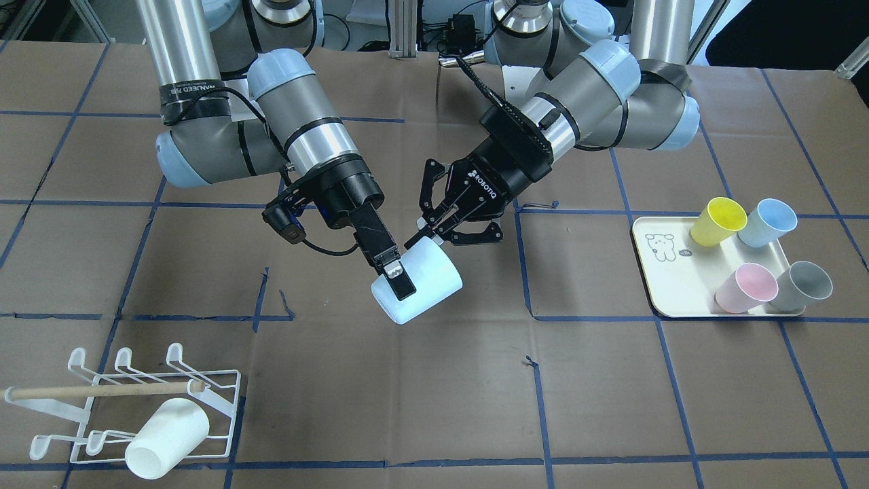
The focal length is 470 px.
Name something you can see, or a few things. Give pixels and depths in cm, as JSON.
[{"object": "aluminium frame post", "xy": [402, 13], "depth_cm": 109.1}]
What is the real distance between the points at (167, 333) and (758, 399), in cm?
103.0
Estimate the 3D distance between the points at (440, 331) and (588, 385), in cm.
27.1
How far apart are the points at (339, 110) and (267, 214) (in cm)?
65.3
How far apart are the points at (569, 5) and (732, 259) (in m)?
0.601
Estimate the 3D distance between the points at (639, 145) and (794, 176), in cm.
67.6
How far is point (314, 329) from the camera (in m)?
0.837
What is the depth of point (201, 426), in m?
0.644
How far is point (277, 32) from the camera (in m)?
0.932
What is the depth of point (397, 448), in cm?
74.5
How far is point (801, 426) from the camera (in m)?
0.797
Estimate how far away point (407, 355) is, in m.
0.820
